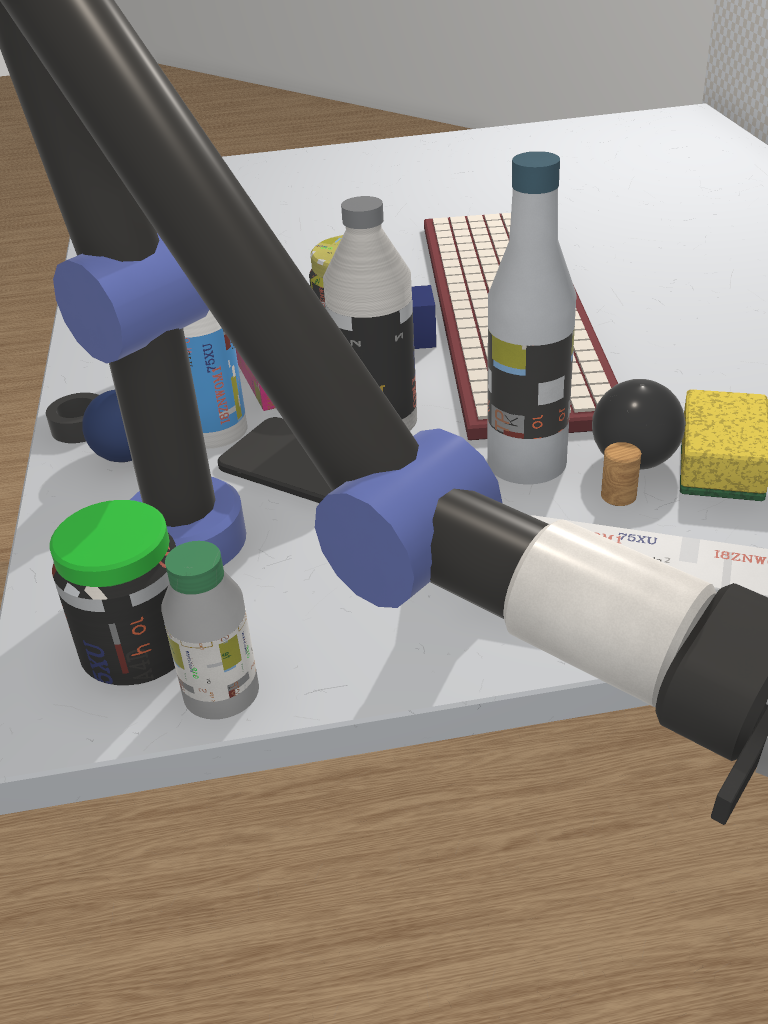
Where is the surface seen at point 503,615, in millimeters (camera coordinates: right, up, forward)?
(54, -47, 477)

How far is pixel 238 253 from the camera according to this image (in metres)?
0.502

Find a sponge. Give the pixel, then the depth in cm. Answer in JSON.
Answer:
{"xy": [725, 445], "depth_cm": 74.3}

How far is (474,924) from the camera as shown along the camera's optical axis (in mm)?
1261

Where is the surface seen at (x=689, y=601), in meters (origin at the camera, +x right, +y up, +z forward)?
(0.125, -0.037, 0.431)

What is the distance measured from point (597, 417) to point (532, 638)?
339mm

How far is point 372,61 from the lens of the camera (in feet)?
12.581

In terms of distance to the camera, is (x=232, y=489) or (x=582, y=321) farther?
(x=582, y=321)

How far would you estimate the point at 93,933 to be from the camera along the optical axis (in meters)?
1.279

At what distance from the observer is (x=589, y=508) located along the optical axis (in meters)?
0.753

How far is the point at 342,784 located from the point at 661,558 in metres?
0.888

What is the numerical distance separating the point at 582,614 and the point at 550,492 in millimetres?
336

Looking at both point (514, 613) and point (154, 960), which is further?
point (154, 960)

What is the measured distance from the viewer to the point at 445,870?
132.2 cm

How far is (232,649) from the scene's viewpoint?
587 mm

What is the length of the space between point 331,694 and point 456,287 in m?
0.520

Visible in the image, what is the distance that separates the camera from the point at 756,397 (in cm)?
79.2

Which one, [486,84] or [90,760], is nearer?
[90,760]
